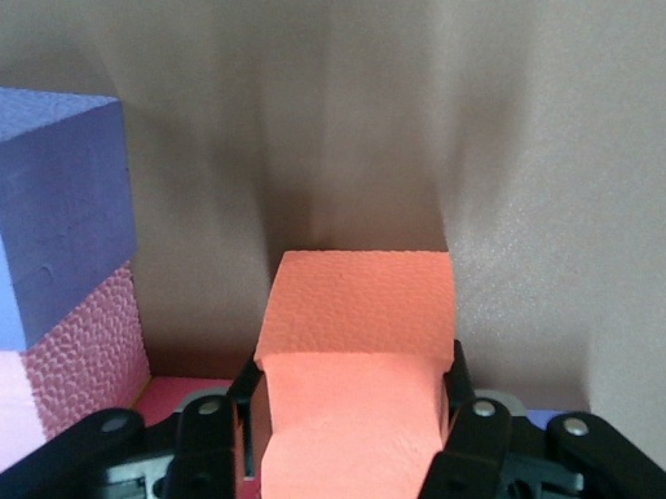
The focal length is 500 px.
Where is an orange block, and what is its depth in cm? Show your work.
Location: (353, 356)
Opposite edges: (265, 374), (441, 374)
Apparent size = 441 − 265 = 176 px
Real size ≈ 4.7 cm
Distance = focal length × real size / apparent size = 500 × 4.7 / 176 = 13.4 cm
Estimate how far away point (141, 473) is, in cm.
10.4
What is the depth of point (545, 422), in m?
0.203
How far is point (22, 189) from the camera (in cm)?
12.9
